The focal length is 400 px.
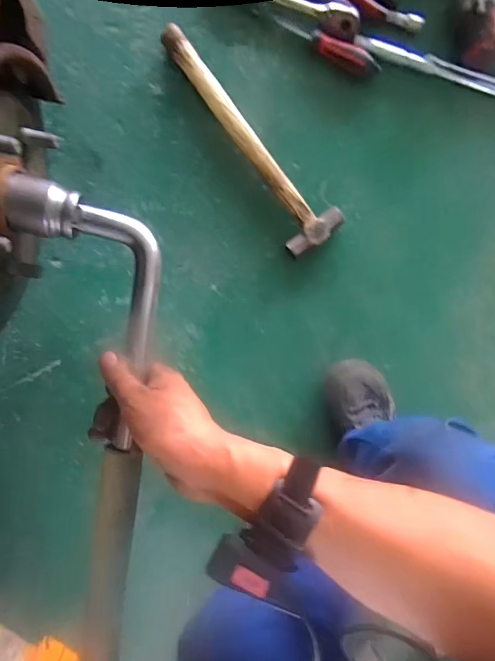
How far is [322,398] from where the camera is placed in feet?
2.386

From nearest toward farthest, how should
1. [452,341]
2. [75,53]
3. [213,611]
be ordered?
1. [213,611]
2. [75,53]
3. [452,341]

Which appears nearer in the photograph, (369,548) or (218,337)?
(369,548)

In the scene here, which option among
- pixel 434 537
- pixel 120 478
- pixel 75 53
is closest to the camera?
pixel 434 537

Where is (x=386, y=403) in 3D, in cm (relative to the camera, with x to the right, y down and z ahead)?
(24.4, 12.8, 71.1)

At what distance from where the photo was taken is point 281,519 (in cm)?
26.6

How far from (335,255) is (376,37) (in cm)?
34.0

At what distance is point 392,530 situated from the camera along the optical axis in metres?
0.252

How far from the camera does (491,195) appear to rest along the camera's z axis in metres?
0.685

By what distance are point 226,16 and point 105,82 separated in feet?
0.700

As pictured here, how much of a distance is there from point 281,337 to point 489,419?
425 mm

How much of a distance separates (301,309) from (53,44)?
0.571 meters

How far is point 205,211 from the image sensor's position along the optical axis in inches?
26.67

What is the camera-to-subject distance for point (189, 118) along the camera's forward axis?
25.61 inches

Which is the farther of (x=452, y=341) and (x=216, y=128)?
(x=452, y=341)

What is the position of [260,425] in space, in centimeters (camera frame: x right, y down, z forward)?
(2.3, 17.4, 74.0)

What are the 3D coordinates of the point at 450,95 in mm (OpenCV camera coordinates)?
(331, -382, 658)

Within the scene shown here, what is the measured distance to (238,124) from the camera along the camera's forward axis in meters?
0.625

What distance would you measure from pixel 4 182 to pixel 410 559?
1.253 ft

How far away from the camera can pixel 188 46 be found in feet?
1.995

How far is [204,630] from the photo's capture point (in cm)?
40.3

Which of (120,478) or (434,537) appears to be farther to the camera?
(120,478)

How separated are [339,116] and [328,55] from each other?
89 mm
